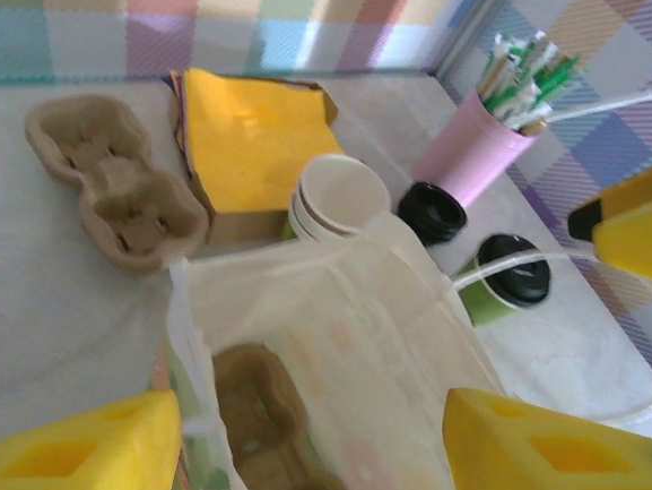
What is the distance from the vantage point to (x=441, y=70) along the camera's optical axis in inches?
34.91

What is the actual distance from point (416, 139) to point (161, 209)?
44.8cm

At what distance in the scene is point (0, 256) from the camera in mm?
401

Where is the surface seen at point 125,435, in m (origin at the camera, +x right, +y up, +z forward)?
(-0.032, -0.031, 0.069)

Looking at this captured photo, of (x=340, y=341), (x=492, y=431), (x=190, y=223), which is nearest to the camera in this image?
(x=492, y=431)

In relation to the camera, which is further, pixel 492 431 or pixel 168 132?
pixel 168 132

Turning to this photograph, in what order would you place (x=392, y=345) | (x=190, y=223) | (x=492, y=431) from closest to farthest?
(x=492, y=431), (x=392, y=345), (x=190, y=223)

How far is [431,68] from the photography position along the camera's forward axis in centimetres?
89.3

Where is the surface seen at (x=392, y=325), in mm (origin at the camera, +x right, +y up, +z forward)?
(41, -50, 279)

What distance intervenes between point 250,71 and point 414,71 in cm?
35.1

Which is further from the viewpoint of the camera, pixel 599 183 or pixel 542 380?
pixel 599 183

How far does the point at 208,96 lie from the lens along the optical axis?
52.6 centimetres

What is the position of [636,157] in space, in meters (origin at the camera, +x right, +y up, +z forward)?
(0.464, 0.130, 0.677)

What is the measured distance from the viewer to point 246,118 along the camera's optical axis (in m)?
0.557

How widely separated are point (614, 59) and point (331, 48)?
428mm

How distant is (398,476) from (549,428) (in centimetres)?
25.9

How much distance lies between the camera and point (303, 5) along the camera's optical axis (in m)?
0.636

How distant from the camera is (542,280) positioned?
48.0 cm

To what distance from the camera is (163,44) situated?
58.2 centimetres

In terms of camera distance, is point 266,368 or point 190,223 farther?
point 190,223

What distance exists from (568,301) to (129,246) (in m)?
0.606

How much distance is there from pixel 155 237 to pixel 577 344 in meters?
0.572

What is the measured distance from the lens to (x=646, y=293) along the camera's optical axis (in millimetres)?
701
